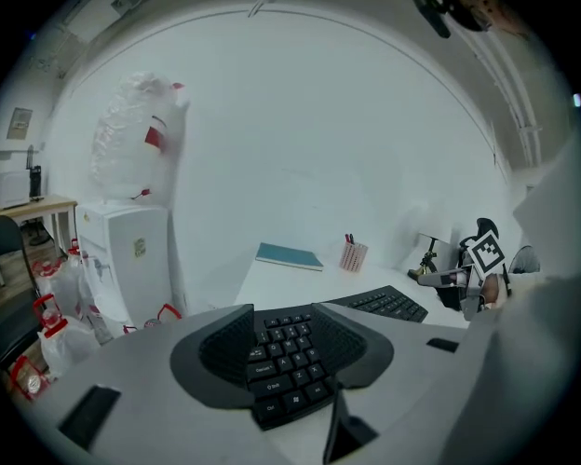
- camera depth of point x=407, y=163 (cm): 52.7
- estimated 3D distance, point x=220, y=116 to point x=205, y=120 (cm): 7.0
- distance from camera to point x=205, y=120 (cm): 45.0
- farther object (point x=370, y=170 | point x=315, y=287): point x=370, y=170
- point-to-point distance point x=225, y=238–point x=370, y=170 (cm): 67.0
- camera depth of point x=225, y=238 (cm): 55.0
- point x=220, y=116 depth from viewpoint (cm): 45.1
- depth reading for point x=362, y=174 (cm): 52.6
